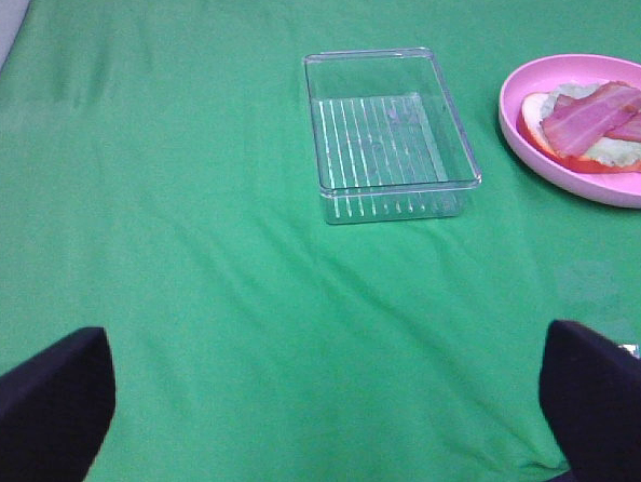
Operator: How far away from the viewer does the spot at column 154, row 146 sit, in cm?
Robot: Estimated at 51.6 centimeters.
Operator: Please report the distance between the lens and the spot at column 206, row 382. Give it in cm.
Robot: It's about 37.4 centimeters away.
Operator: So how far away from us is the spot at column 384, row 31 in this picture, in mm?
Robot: That's 644 millimeters.
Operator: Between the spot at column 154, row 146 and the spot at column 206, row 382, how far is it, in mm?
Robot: About 249 millimeters, straight-line.
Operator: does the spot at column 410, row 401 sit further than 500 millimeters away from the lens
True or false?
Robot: false
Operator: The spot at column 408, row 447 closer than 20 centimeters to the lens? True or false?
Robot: false
